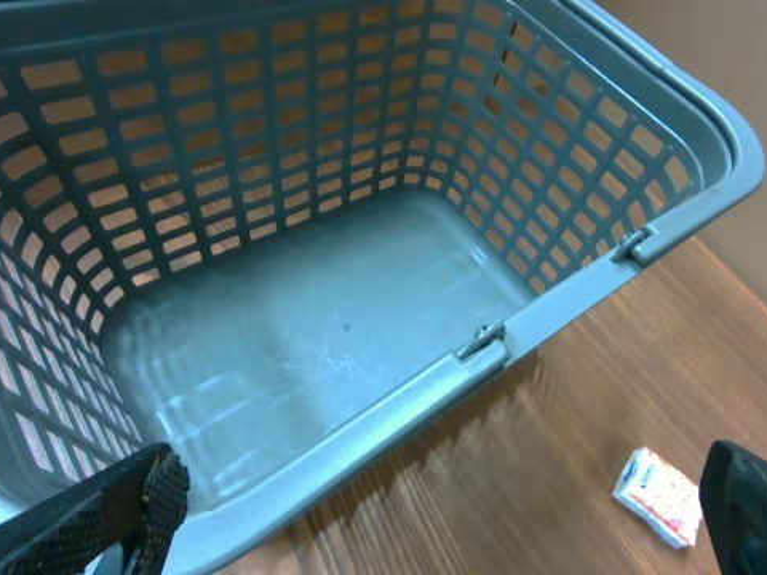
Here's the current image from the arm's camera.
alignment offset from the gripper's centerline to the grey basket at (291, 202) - Left by 0.141 m and down by 0.067 m
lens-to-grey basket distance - 0.481 m
